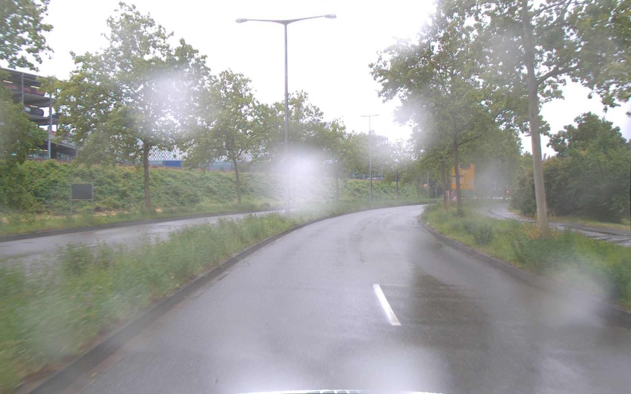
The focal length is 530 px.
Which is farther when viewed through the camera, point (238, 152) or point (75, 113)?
point (238, 152)

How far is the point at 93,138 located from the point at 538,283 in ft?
78.6

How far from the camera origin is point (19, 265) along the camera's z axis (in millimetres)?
6429

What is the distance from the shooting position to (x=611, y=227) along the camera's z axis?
23.7 meters

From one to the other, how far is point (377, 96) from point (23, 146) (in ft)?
104

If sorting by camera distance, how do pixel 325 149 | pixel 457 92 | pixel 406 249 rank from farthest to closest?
1. pixel 325 149
2. pixel 457 92
3. pixel 406 249

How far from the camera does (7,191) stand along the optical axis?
40.2 m

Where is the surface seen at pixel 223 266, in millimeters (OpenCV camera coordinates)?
(-1919, 1370, 10487)

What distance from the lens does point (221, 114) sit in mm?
42966

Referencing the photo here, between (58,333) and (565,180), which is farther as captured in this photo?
(565,180)

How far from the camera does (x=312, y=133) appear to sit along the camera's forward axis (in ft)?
217

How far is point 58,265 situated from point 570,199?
31469 millimetres

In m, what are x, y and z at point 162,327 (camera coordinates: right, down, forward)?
(-1.88, 1.51, 6.30)

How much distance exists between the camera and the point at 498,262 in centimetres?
1254

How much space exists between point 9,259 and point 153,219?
2231 centimetres

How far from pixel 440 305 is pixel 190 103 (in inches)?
1065

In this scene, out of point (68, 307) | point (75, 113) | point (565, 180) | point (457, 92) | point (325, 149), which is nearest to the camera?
point (68, 307)

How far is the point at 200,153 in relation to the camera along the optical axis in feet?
145

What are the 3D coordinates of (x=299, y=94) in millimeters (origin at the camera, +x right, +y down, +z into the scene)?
(-2437, -11092, 62341)

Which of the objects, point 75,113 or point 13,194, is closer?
point 75,113

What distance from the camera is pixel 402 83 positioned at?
90.6ft

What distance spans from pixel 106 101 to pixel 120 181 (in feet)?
116

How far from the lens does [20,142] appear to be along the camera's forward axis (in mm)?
46410
